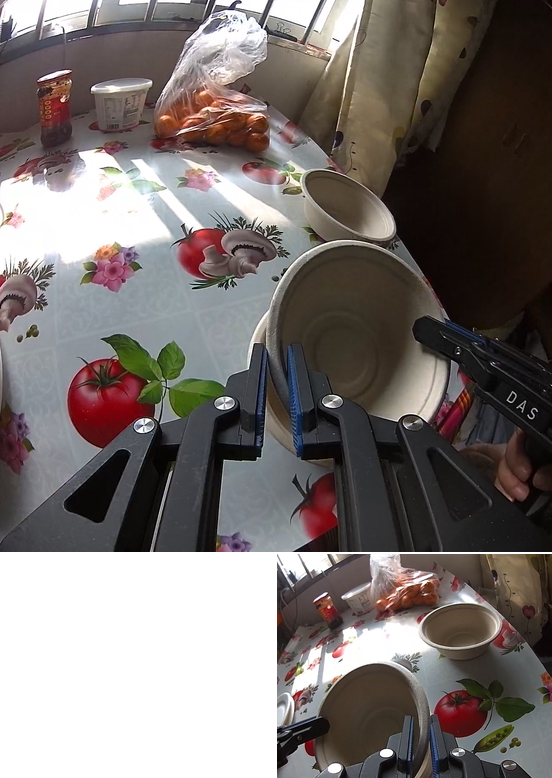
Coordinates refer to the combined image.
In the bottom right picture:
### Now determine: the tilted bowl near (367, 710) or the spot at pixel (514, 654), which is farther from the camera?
spot at pixel (514, 654)

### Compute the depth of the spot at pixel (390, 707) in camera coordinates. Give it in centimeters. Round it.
17

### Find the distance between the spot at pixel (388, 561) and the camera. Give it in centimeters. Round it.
33

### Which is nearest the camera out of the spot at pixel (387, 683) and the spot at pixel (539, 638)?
spot at pixel (387, 683)

